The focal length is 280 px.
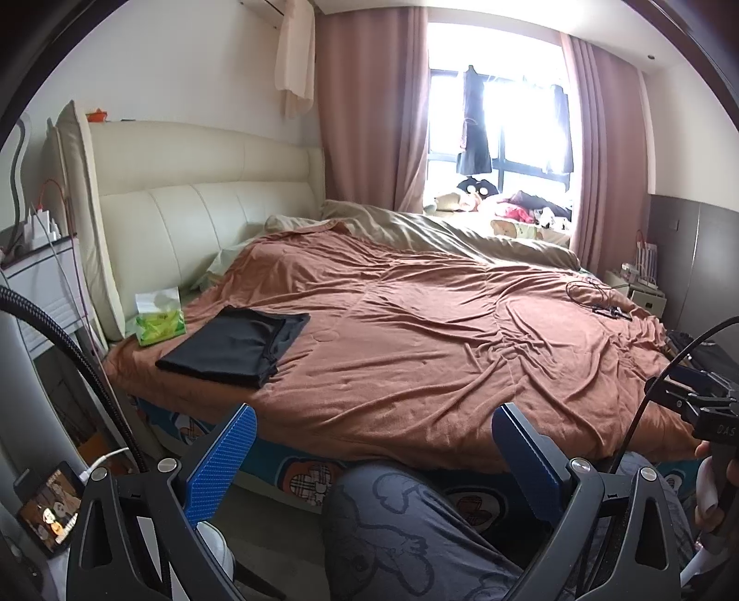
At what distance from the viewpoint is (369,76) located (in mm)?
1334

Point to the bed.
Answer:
(416, 333)

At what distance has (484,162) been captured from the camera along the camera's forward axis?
1.714m

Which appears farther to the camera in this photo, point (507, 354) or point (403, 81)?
point (403, 81)

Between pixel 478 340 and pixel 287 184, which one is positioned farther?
pixel 287 184

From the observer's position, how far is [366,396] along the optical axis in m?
0.417

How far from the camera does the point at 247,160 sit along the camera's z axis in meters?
1.079

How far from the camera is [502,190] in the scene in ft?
6.452

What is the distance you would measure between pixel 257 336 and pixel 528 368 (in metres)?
0.556

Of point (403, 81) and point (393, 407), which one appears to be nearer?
point (393, 407)

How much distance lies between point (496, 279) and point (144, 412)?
121.0 centimetres

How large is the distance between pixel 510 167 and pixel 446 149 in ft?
1.791

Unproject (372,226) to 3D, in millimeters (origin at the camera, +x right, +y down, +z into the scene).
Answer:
(20, -456, 1350)

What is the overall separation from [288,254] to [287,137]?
109.7 cm

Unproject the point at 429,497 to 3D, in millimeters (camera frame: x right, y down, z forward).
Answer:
(72, 211, 285)

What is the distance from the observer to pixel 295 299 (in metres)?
0.801

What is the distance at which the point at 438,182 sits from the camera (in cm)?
178.7

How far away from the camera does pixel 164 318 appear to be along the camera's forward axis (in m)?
0.546
